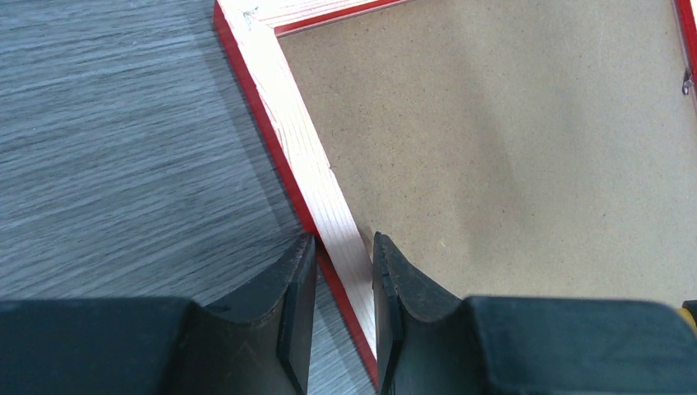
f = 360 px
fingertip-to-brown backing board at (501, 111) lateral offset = 3.3 in right
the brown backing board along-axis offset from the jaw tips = 2.9 in
